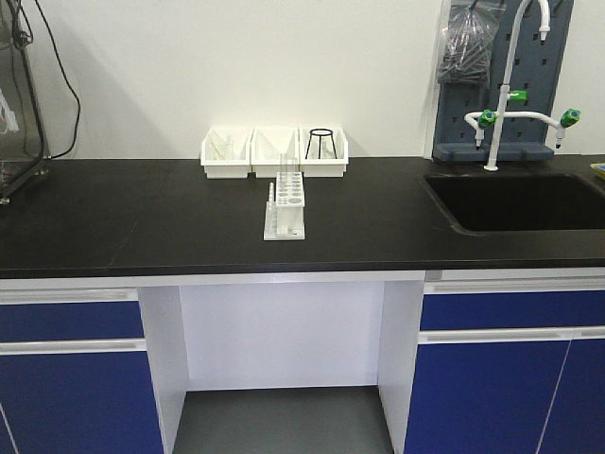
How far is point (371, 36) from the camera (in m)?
1.544
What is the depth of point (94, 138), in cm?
166.9
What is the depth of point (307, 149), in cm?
164.0
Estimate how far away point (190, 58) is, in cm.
157.1
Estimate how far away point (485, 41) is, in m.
1.504
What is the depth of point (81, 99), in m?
1.606
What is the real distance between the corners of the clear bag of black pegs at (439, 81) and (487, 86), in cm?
17.5
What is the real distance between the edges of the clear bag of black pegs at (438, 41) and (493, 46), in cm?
17.2
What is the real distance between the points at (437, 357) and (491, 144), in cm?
78.8
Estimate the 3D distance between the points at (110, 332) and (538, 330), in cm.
106.4
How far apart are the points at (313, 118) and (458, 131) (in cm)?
52.2
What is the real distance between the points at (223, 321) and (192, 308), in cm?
11.0
